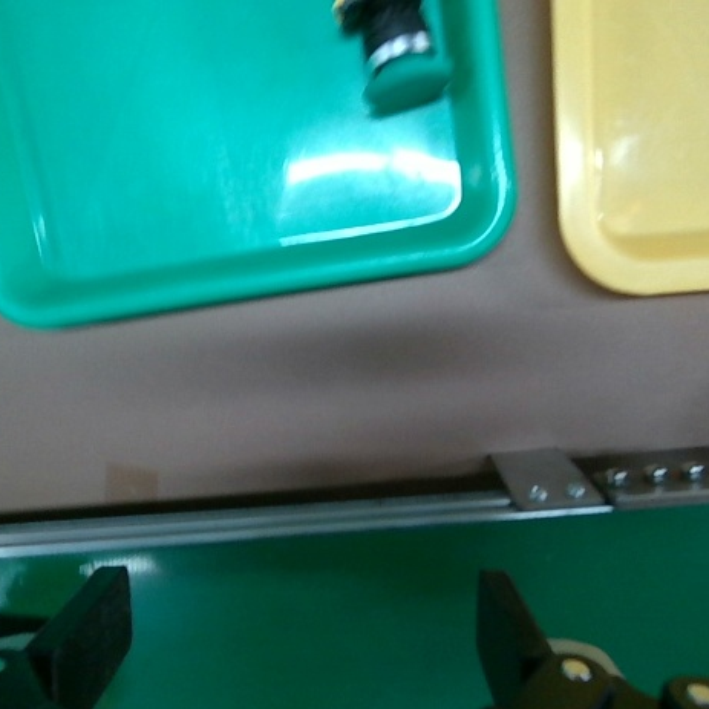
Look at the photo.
Measured only along the gripper's pointing direction, how far away from the fingertips is the green tray at (155, 156) (centimetres)? A rough figure will do. Use a full sentence. -> The approach depth from the fingertips to the green tray at (155, 156) is about 14cm.
Lateral offset, tool tip to the yellow tray at (697, 103) (centimetres)? A rough figure will do. Use a full sentence. -> To be in line with the yellow tray at (697, 103), the fingertips should slide 16cm to the right.
In the left-right direction, how far is the green tray at (155, 156) from the fingers (centimetres)? A rough figure will do. Use a full sentence. -> The off-center distance of the green tray at (155, 156) from the gripper centerline is 8cm to the left.
In the gripper's frame, what's the up/down move from the current aim to the green tray at (155, 156) (centimetres)? A rough figure will do. Use a full sentence. -> For the arm to point straight at the green tray at (155, 156), its up/down shift in the gripper's own frame is 15cm up.
Advance the TCP 5cm along its approach direction: would it remain short of the yellow tray at (697, 103)? Reply YES or NO. -> YES.
